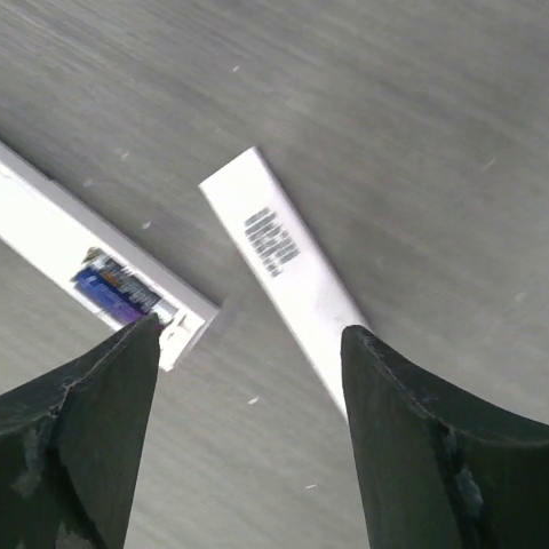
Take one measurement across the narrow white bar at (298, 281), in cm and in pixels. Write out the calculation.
Real size ≈ 2.9 cm
Edge pixels: (271, 299), (328, 262)
Size in the image = sqrt((328 - 271)^2 + (299 - 262)^2) = 68 px
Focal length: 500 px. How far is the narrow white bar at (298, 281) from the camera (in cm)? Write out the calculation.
Distance = focal length * real size / size in the image = 500 * 2.9 / 68 = 21.3 cm
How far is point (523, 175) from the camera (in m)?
0.185
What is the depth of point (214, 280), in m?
0.224
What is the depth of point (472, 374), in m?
0.205
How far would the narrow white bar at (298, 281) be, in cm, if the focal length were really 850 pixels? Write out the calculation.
Distance = focal length * real size / size in the image = 850 * 2.9 / 68 = 36.2 cm
